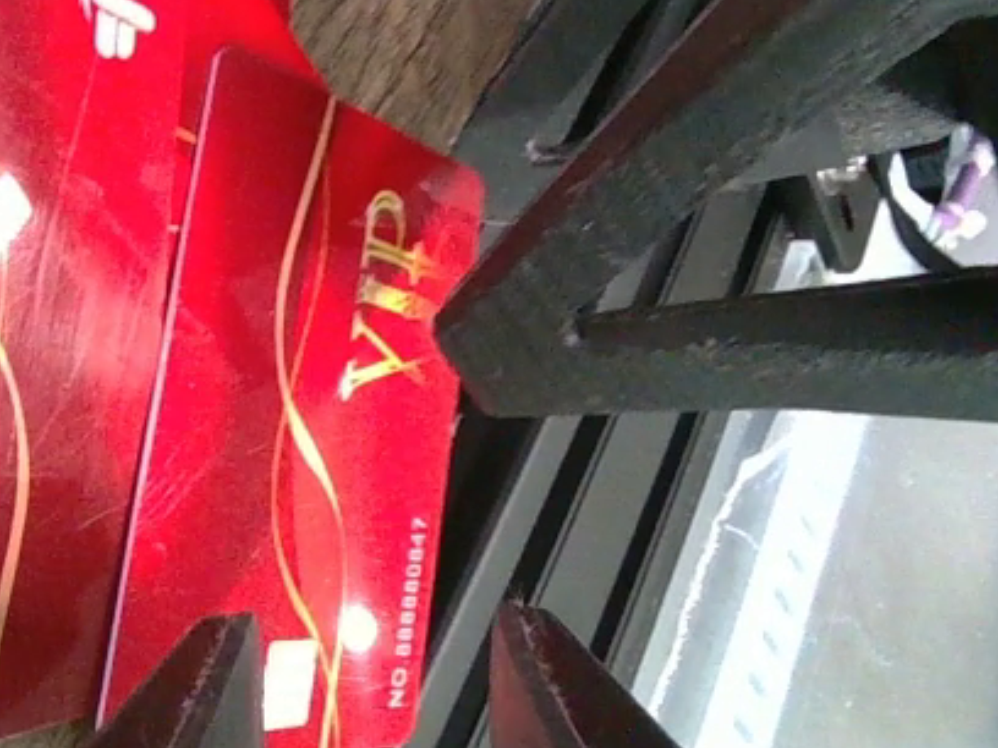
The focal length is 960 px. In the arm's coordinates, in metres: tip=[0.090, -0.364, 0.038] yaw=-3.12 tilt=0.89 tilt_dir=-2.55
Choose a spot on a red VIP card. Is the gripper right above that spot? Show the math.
Red VIP card: pixel (294, 477)
Going straight down, the gripper lands at: (216, 615)
Error right in the image ≈ 0.012 m
Error up in the image ≈ 0.015 m
Image right, in the arm's axes = (cos(yaw), sin(yaw)) = (cos(-3.12), sin(-3.12)) = (-1.000, -0.022)
Image up, in the arm's axes = (-sin(yaw), cos(yaw)) = (0.022, -1.000)
Move = error right × image right + error up × image up = 0.012 × (-1.000, -0.022) + 0.015 × (0.022, -1.000) = (-0.012, -0.015) m
Goal = tip + move = (0.090, -0.364) + (-0.012, -0.015) = (0.078, -0.379) m
Length of the move = √((-0.012)² + (-0.015)²) = 0.019 m
Lined up (within 0.02 m)? 0.019 < 0.02, so yes
